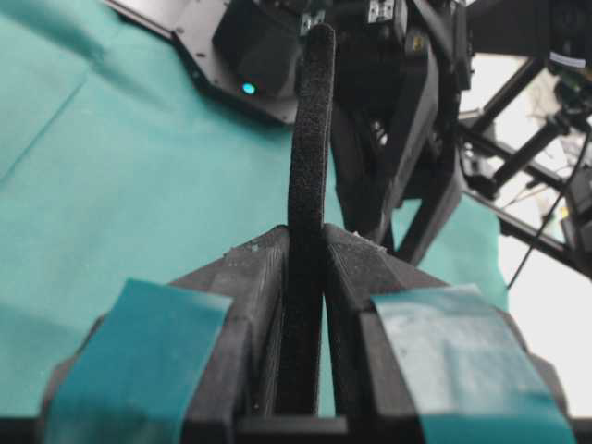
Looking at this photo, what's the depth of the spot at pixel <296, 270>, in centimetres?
Close to 15.1 centimetres.

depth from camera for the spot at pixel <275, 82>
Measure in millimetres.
That's 629 millimetres.

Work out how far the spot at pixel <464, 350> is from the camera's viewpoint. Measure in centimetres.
7.4 centimetres from the camera.

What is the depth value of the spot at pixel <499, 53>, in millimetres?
Maybe 343 millimetres.

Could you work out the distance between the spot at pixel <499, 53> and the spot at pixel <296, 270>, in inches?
9.9 inches or so.

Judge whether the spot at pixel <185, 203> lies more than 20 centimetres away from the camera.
yes

